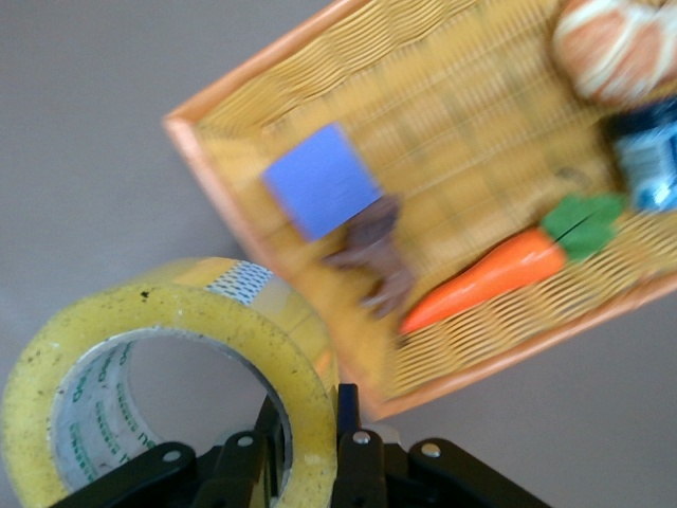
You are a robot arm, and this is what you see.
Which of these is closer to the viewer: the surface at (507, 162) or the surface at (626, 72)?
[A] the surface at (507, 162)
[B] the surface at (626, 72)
[B] the surface at (626, 72)
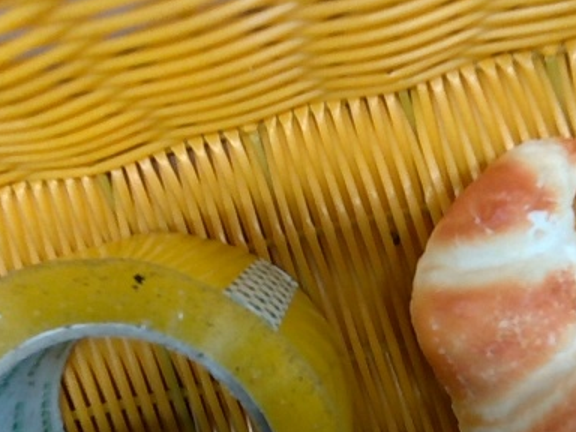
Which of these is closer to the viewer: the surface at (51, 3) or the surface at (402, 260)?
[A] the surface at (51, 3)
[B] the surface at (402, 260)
[A] the surface at (51, 3)
